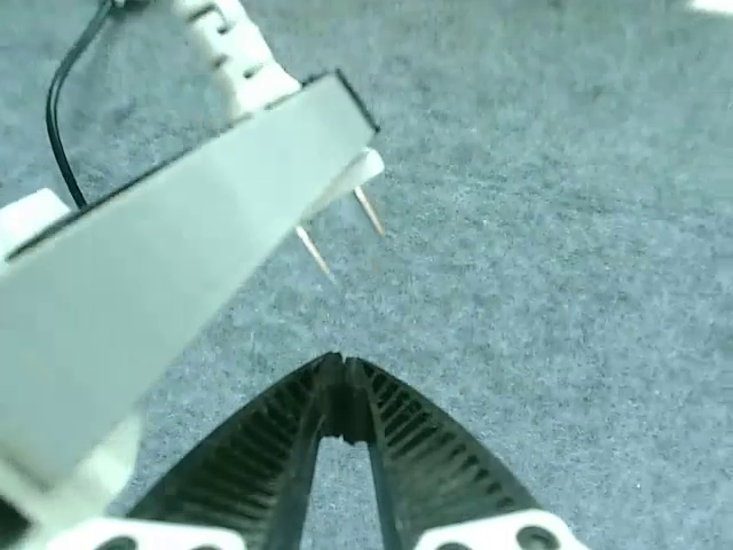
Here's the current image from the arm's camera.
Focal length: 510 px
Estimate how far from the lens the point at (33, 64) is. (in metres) 0.251 metres
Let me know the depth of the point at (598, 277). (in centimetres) 25.1 centimetres
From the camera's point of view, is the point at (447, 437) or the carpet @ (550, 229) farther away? The carpet @ (550, 229)
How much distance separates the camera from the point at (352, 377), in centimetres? 11.9 centimetres
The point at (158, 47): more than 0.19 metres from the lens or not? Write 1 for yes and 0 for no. 1
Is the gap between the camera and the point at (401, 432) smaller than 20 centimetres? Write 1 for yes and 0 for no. 1
